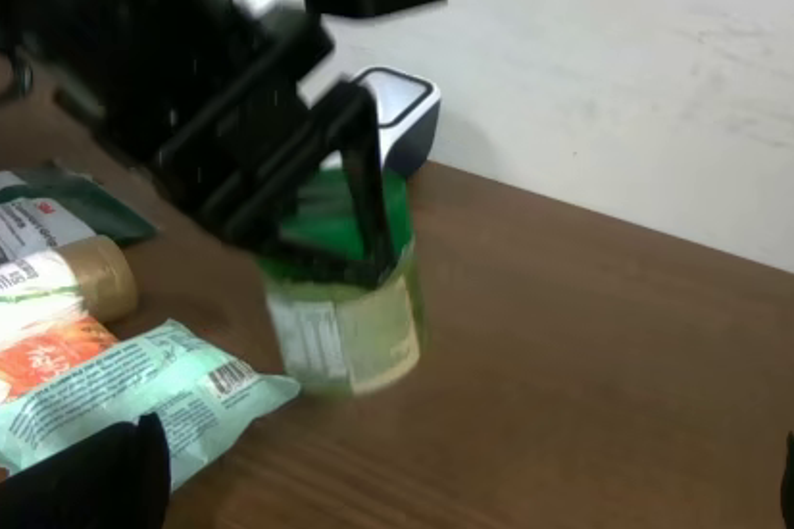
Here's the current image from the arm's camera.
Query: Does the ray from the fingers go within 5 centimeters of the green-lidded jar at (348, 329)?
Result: No
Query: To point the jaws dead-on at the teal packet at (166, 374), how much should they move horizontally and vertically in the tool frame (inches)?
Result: Left by 5.4 inches, then down by 4.1 inches
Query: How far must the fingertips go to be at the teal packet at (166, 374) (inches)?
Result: 9.2 inches
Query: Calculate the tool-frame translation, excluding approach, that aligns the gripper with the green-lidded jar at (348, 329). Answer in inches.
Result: Left by 1.8 inches, then down by 2.6 inches
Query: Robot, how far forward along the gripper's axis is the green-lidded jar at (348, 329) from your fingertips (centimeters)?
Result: 13.8 centimeters
